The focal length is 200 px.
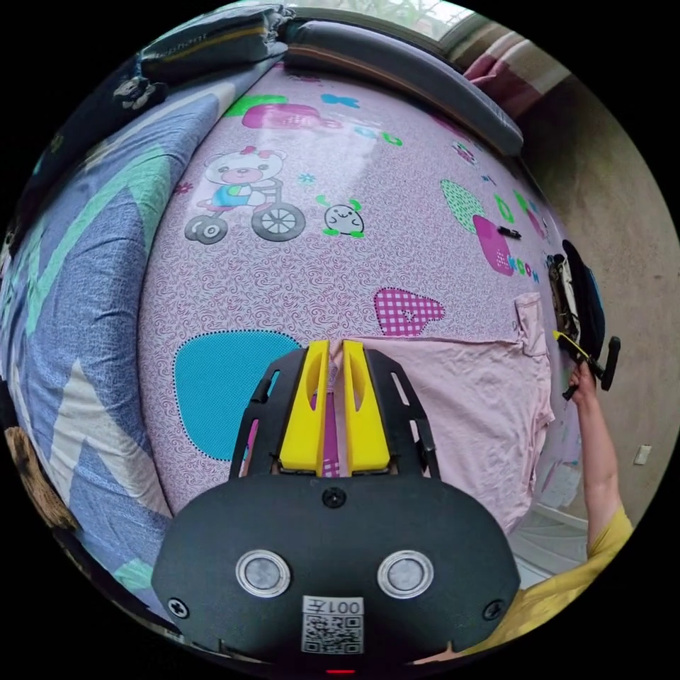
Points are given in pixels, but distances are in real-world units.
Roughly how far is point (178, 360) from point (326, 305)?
0.172 metres

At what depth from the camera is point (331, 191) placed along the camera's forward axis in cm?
22.3

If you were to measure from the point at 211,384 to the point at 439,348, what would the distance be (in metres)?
0.283

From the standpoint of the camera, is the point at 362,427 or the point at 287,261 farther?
the point at 287,261

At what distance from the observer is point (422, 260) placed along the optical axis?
10.20 inches

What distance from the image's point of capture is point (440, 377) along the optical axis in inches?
10.14

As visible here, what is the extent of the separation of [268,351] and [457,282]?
291 mm

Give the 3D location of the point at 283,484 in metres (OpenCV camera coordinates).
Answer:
(-0.018, 0.041, 0.048)

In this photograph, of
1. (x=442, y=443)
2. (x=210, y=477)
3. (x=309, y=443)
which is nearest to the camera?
(x=309, y=443)

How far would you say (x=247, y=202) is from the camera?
0.622 ft

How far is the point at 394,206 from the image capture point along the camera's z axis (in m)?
0.253

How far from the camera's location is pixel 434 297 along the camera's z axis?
0.262m

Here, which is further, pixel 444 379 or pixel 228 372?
pixel 444 379

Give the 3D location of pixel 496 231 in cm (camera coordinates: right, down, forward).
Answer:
(36.5, -27.3, 34.8)

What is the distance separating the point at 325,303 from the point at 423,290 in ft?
0.457

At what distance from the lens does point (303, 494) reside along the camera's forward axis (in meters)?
0.046

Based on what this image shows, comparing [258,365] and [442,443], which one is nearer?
[258,365]

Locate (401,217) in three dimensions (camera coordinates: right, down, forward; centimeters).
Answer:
(8.6, -19.0, 25.5)

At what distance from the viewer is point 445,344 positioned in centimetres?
26.2

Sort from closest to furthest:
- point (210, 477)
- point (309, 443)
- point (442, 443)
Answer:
point (309, 443) < point (210, 477) < point (442, 443)

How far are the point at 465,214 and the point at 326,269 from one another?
0.333 meters

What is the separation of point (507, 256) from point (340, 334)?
46.4 cm

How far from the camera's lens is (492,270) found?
1.053 ft
